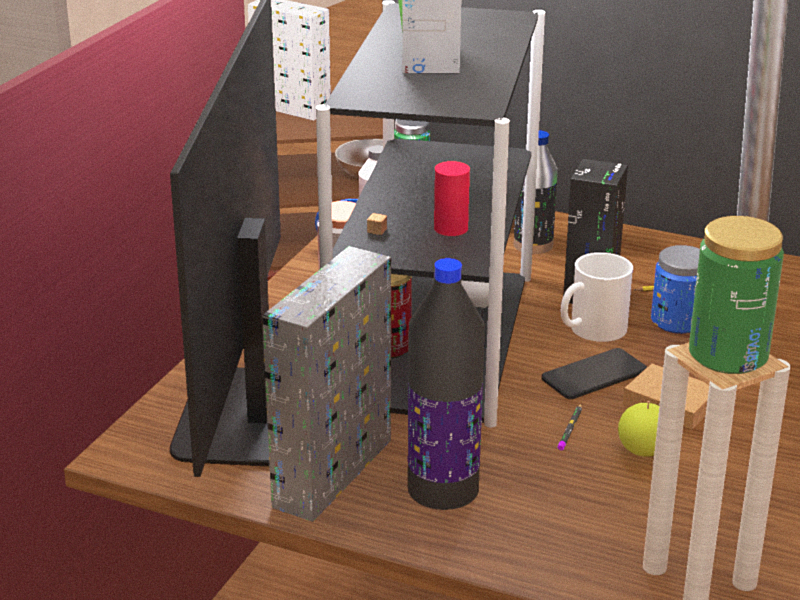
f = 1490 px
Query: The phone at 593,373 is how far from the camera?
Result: 6.8 ft
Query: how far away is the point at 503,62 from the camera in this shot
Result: 6.3 ft
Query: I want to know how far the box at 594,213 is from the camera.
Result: 7.1 ft
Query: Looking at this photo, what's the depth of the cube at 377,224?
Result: 6.4 ft
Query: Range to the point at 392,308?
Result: 6.7 ft
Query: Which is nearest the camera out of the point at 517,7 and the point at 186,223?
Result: The point at 186,223
